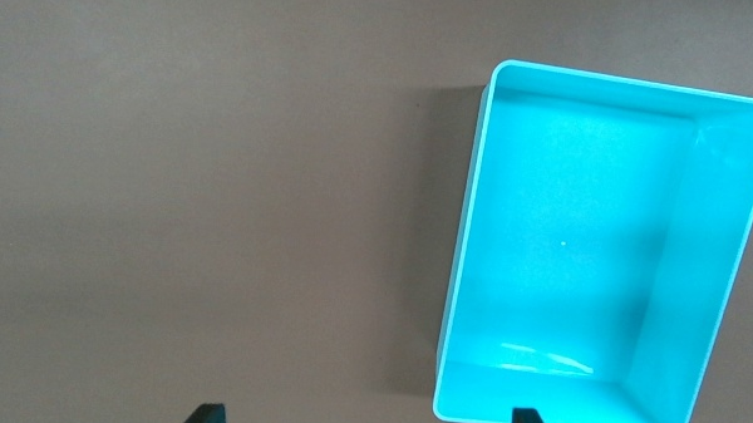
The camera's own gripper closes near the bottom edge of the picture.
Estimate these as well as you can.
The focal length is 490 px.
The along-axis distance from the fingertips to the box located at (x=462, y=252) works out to 11 inches.
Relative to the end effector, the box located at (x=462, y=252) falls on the right.
